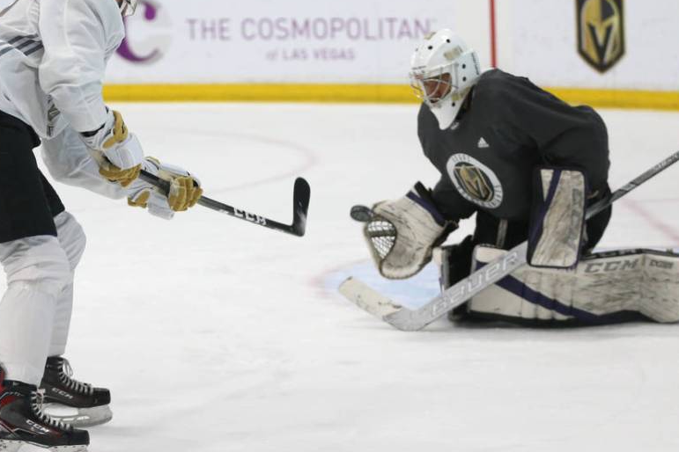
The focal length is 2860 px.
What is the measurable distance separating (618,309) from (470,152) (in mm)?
561

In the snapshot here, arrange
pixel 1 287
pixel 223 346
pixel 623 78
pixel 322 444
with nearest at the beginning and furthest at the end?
pixel 322 444 < pixel 223 346 < pixel 1 287 < pixel 623 78

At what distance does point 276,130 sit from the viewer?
15.2 meters

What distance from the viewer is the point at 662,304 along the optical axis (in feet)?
24.1

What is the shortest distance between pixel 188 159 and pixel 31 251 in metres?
8.49

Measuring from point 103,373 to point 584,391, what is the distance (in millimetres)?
1198

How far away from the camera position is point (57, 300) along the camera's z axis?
18.6ft

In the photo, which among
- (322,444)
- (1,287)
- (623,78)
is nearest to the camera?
(322,444)

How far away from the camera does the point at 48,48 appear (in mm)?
5097

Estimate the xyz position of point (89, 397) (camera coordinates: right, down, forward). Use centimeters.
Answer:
(-51, 35, 583)

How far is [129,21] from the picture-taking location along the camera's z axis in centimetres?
1738

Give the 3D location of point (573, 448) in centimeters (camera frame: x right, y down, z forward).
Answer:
(44, 42, 534)

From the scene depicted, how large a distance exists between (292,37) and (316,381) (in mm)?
10800

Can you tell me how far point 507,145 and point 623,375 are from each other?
96 cm

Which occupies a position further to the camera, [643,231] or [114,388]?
[643,231]

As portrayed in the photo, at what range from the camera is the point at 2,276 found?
8798 mm

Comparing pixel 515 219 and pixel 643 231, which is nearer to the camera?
pixel 515 219

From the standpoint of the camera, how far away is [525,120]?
7089 mm

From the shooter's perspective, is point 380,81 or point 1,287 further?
point 380,81

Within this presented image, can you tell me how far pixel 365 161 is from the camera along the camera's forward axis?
13.4 m

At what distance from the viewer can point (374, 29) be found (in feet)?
55.5

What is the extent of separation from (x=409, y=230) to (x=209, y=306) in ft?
2.29

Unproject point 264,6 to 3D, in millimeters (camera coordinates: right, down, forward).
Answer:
(-452, -1326, 17228)
